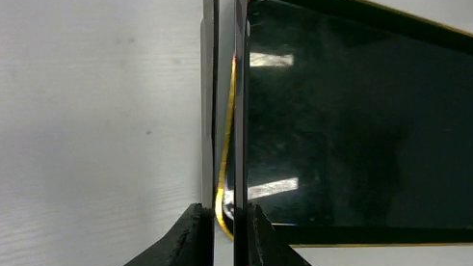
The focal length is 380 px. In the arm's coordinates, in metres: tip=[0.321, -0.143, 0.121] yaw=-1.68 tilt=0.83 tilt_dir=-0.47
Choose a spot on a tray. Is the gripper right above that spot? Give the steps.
Tray: at (370, 141)
Going straight down, the gripper lands at: (177, 166)
Error right in the image ≈ 0.158 m
Error up in the image ≈ 0.014 m
Image right, in the arm's axes = (cos(yaw), sin(yaw)) = (cos(-1.68), sin(-1.68)) = (-0.109, -0.994)
Image up, in the arm's axes = (-sin(yaw), cos(yaw)) = (0.994, -0.109)
Move = error right × image right + error up × image up = 0.158 × (-0.109, -0.994) + 0.014 × (0.994, -0.109) = (-0.003, -0.159) m
Target = tip + move = (0.321, -0.143) + (-0.003, -0.159) = (0.318, -0.302) m
Length of the move = √((-0.003)² + (-0.159)²) = 0.159 m
Lined up (within 0.02 m)? 0.159 ≥ 0.02, so no
